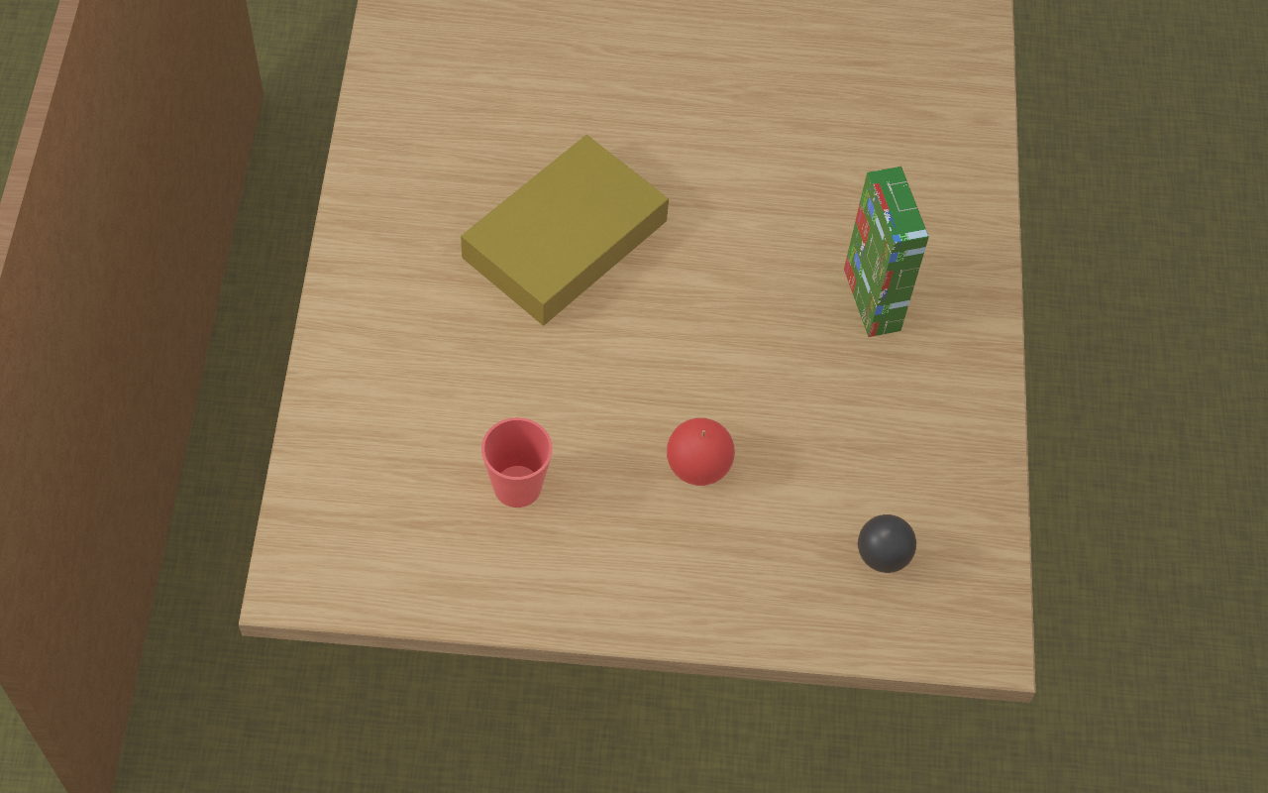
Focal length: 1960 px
d(the ball at [887, 543], the cup at [516, 460]) (m)	0.37
the point at [1041, 559] distance from viewpoint (m)	2.65
the box at [885, 251] camera distance (m)	1.94
the cup at [516, 460] z distance from camera (m)	1.95
the point at [866, 237] ↔ the box at [885, 251] distance (m)	0.06
the point at [916, 26] range from camera (m)	2.28
